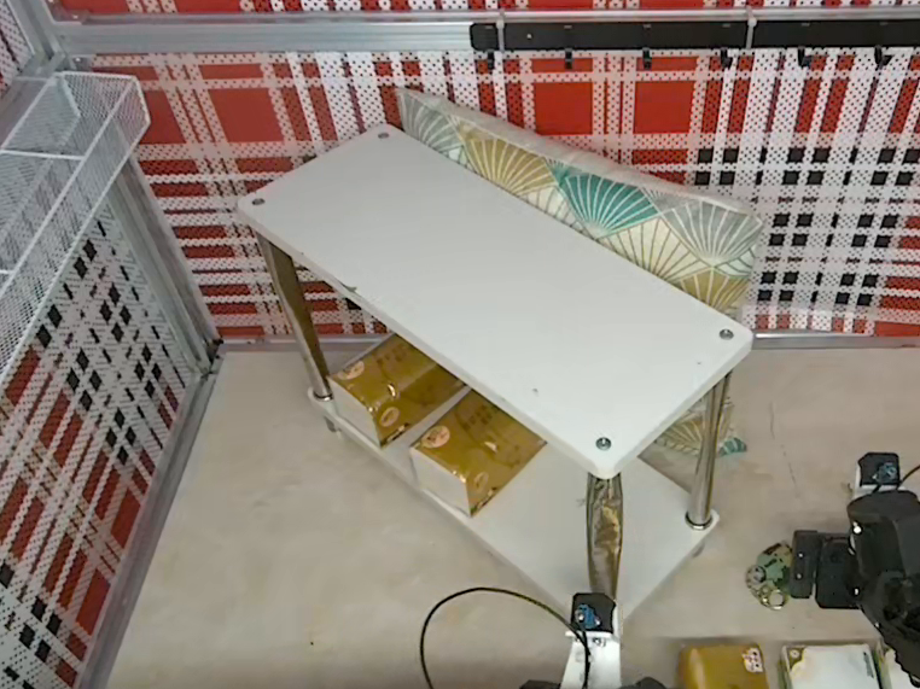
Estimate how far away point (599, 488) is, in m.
0.718
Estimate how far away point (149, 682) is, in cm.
93.6
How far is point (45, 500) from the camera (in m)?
0.926
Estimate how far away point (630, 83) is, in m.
0.989
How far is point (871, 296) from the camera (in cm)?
124.2
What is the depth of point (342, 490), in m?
1.082
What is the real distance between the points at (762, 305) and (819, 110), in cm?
31.6
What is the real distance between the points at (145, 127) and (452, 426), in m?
0.445
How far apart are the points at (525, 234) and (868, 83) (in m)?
0.438
